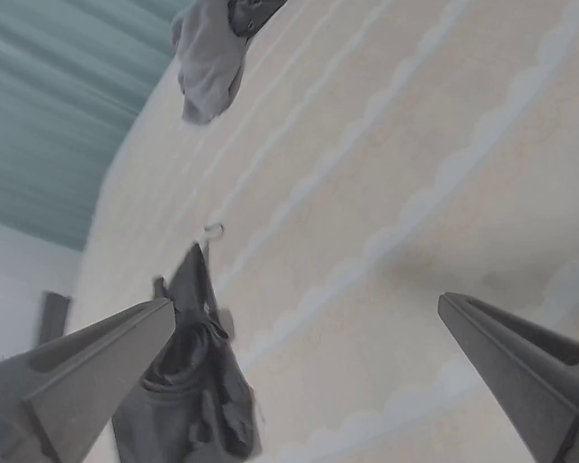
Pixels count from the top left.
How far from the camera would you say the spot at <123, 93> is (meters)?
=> approx. 1.432 m
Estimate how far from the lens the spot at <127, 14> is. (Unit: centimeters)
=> approx. 109.4 cm
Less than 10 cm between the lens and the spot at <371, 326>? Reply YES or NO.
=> NO
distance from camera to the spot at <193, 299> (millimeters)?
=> approx. 281 mm
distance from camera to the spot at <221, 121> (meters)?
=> approx. 0.377 m
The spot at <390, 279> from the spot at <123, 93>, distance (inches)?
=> approx. 72.0 in
